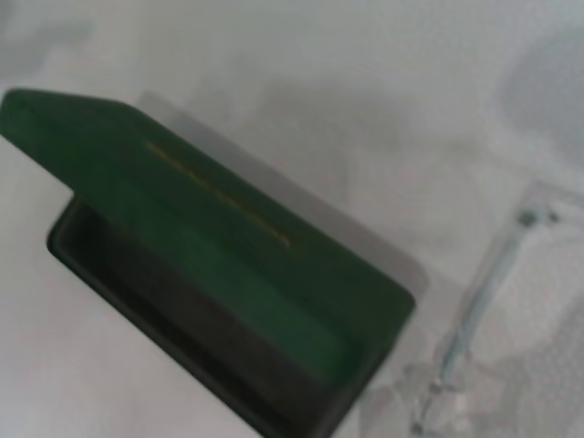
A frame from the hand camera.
[request] In terms of depth, which comes first from the camera: the case at (229, 229) or pixel (112, 244)?
[reply] the case at (229, 229)
[request] Please tell me the depth of pixel (11, 314) as seen from the camera. (in cm)
[reply] 28.9cm
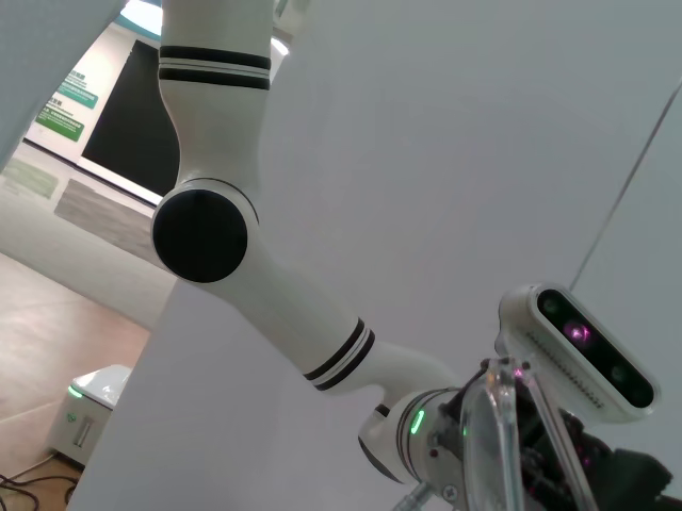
[request] In terms of depth, which comes first from the camera: pixel (400, 290) or pixel (209, 91)?
[reply] pixel (209, 91)
[request] Please tell me the depth of pixel (613, 205) as seen from the camera. (in cm)
[reply] 69.5cm
